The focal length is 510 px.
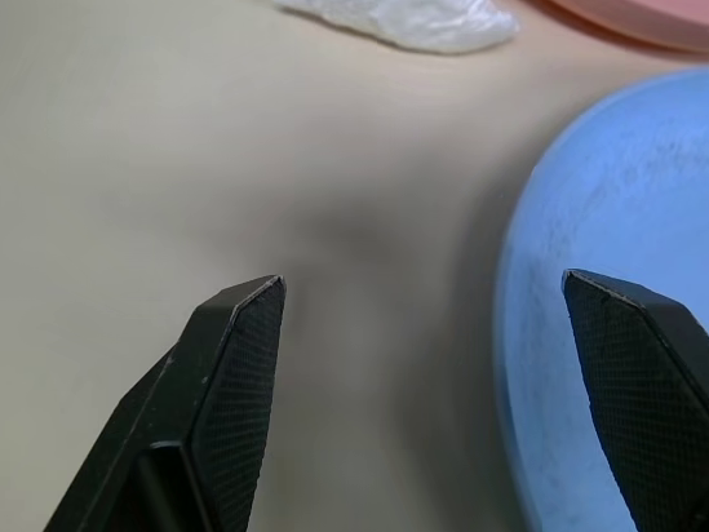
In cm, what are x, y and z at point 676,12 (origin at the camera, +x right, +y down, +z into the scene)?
(11.0, -8.6, 16.7)

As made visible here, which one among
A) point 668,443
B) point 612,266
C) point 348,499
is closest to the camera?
point 668,443

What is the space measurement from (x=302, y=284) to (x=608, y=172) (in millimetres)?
94

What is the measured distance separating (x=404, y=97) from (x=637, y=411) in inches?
4.81

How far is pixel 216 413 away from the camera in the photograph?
6.6 centimetres

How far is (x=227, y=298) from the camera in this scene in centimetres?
8.3

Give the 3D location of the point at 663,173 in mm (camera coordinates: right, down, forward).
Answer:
(96, -29, 153)

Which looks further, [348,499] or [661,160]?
[661,160]

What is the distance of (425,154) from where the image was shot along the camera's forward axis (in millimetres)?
156

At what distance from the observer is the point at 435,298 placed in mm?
133

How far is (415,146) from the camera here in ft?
0.51

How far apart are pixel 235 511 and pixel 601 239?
4.66 inches

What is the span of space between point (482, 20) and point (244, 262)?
0.11m

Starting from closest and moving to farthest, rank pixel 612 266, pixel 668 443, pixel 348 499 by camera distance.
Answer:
pixel 668 443 → pixel 348 499 → pixel 612 266

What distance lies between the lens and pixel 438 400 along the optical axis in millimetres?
119

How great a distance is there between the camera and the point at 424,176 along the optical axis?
152 mm

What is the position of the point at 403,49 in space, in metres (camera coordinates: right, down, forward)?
(0.017, -0.074, 0.173)

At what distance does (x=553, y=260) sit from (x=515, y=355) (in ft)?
0.10

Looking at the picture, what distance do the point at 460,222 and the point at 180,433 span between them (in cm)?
10.5

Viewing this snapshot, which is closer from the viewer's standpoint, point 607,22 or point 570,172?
point 570,172

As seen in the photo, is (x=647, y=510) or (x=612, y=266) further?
(x=612, y=266)

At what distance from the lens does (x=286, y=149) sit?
0.499ft

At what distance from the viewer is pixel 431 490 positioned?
11.1 cm
